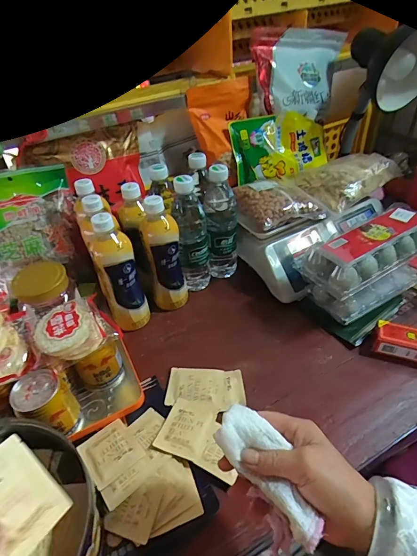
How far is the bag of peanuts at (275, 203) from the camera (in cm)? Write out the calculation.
Edges: (240, 222), (319, 203)
Physical size ≈ 14.9 cm
Apparent size = √((319 - 240)² + (222 - 203)²) = 81 px
Focal length ≈ 340 px
Distance = focal length × physical size / apparent size = 340 × 14.9 / 81 = 62.5 cm
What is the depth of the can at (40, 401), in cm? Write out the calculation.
Edges: (11, 389), (81, 414)
Physical size ≈ 9.5 cm
Apparent size = √((81 - 11)² + (414 - 389)²) = 74 px
Distance = focal length × physical size / apparent size = 340 × 9.5 / 74 = 43.6 cm
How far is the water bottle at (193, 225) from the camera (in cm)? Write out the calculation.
Edges: (179, 175), (202, 290)
Physical size ≈ 20.3 cm
Apparent size = √((202 - 179)² + (290 - 175)²) = 117 px
Distance = focal length × physical size / apparent size = 340 × 20.3 / 117 = 59.0 cm
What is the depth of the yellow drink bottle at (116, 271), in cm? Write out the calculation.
Edges: (99, 212), (137, 330)
Physical size ≈ 19.4 cm
Apparent size = √((137 - 99)² + (330 - 212)²) = 124 px
Distance = focal length × physical size / apparent size = 340 × 19.4 / 124 = 53.2 cm
